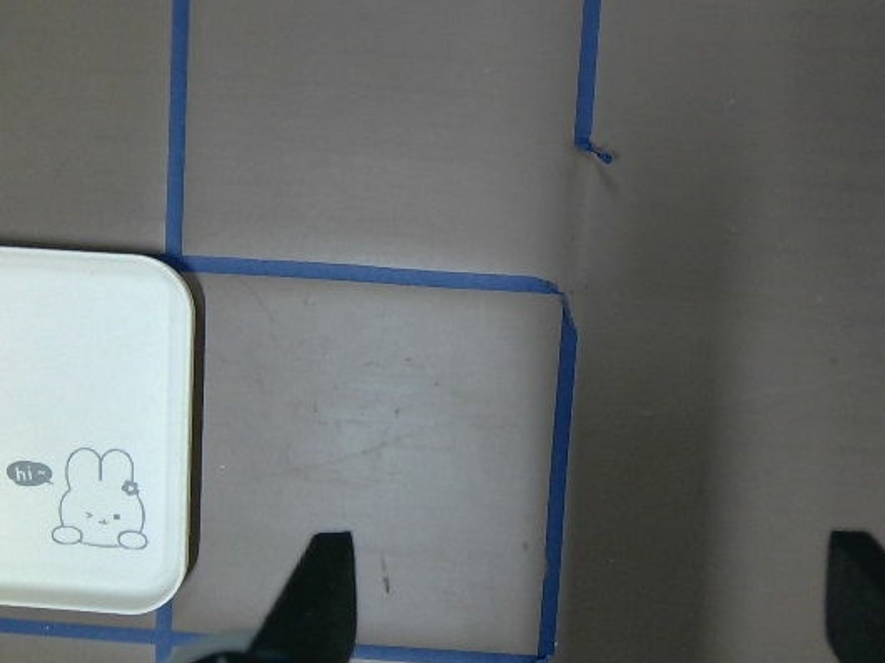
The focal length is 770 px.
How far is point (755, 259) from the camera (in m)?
0.466
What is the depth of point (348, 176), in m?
0.464
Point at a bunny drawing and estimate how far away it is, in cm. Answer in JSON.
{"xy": [102, 511], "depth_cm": 48.1}
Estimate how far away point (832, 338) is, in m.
0.470
